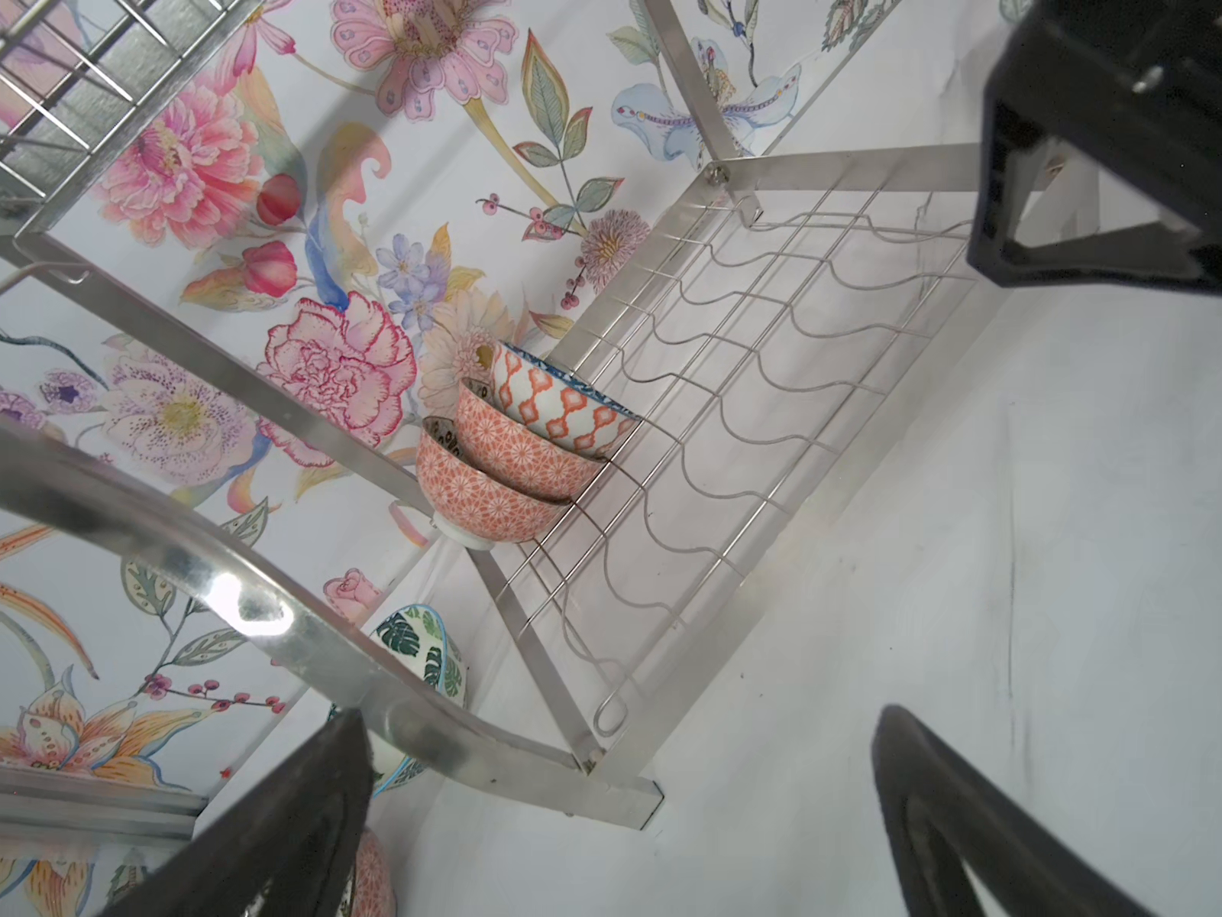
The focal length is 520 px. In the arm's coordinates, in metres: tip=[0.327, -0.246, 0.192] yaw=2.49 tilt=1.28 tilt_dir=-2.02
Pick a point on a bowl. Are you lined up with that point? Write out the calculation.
Bowl: at (541, 396)
Going straight down, the gripper lands at: (876, 855)
Offset right in the picture ≈ -0.104 m
Offset up in the picture ≈ 0.212 m
Picture right, in the arm's axes = (cos(yaw), sin(yaw)) = (cos(2.49), sin(2.49)) = (-0.795, 0.606)
Picture up, in the arm's axes = (-sin(yaw), cos(yaw)) = (-0.606, -0.795)
Move = offset right × picture right + offset up × picture up = -0.104 × (-0.795, 0.606) + 0.212 × (-0.606, -0.795) = (-0.046, -0.232) m
New position = tip + move = (0.327, -0.246) + (-0.046, -0.232) = (0.281, -0.478) m
Length of the move = √((-0.046)² + (-0.232)²) = 0.237 m
Lined up (within 0.02 m)? 0.237 ≥ 0.02, so no
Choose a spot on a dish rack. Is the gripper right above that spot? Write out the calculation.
Dish rack: at (795, 307)
Going straight down, the gripper lands at: (876, 855)
Offset right in the picture ≈ 0.045 m, ignoring height (the point only appears left of the landing spot because of the viewpoint)
Offset up in the picture ≈ 0.312 m
Picture right, in the arm's axes = (cos(yaw), sin(yaw)) = (cos(2.49), sin(2.49)) = (-0.795, 0.606)
Picture up, in the arm's axes = (-sin(yaw), cos(yaw)) = (-0.606, -0.795)
Move = offset right × picture right + offset up × picture up = 0.045 × (-0.795, 0.606) + 0.312 × (-0.606, -0.795) = (-0.225, -0.221) m
New position = tip + move = (0.327, -0.246) + (-0.225, -0.221) = (0.102, -0.467) m
Length of the move = √((-0.225)² + (-0.221)²) = 0.315 m
Lined up (within 0.02 m)? 0.315 ≥ 0.02, so no
